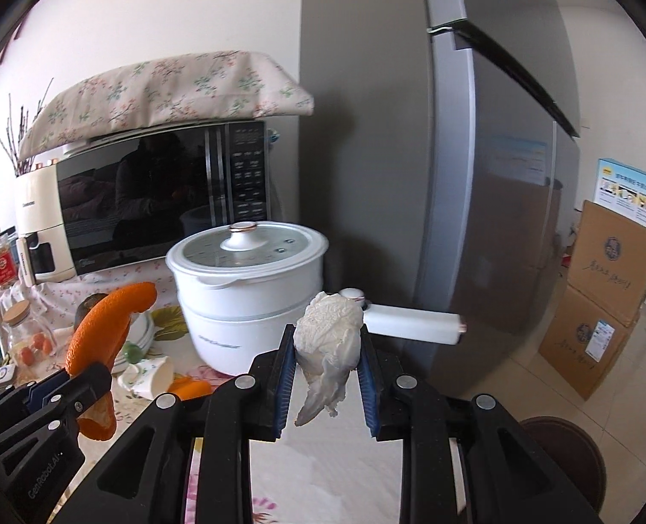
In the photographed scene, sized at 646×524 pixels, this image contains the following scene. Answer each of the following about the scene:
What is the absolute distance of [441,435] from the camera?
0.050m

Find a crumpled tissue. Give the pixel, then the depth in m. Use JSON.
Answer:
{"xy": [328, 344], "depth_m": 0.101}

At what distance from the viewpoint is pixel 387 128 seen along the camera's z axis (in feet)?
1.310

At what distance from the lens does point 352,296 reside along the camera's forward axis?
34.7 centimetres

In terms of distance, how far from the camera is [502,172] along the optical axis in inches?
12.40

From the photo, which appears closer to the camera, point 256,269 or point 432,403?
point 432,403

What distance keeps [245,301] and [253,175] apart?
0.927 ft

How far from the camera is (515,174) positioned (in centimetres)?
33.5

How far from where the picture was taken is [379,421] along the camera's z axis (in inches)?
2.47

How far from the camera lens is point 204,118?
1.301 ft

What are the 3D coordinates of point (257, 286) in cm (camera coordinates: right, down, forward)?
(-7.3, 2.7, 28.7)

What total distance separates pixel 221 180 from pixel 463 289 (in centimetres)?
45.8

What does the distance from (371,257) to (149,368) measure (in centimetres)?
45.3

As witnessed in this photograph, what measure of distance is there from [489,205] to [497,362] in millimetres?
601

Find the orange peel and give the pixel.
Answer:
[103,327]

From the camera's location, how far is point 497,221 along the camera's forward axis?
34.7 centimetres

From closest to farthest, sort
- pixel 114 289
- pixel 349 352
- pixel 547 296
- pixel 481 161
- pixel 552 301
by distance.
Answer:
pixel 349 352
pixel 481 161
pixel 114 289
pixel 547 296
pixel 552 301

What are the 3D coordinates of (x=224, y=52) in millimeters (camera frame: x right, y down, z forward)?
(-181, -384, 342)

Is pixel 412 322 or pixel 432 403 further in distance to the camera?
pixel 412 322
